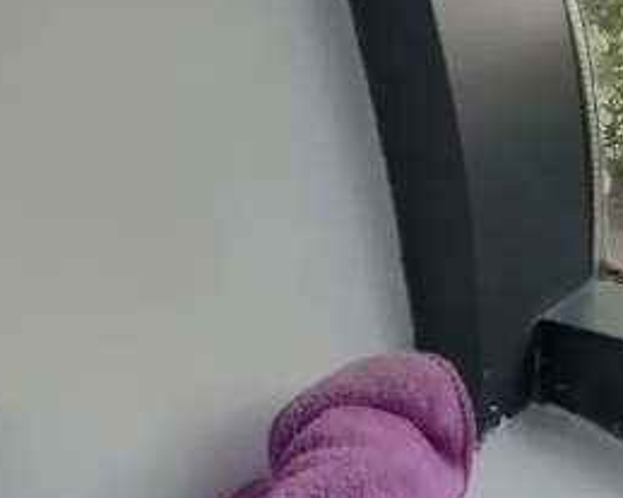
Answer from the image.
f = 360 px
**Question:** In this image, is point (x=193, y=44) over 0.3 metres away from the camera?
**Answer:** No

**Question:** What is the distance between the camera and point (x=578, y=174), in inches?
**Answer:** Estimated at 6.9 inches.

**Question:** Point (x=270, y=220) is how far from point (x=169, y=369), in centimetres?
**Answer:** Approximately 7.1 centimetres.

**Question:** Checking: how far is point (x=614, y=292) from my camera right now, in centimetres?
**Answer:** Depth: 16.2 centimetres.

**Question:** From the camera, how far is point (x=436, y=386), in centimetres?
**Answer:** Somewhere near 10.1 centimetres.

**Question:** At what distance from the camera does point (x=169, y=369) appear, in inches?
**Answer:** It's 5.2 inches away.

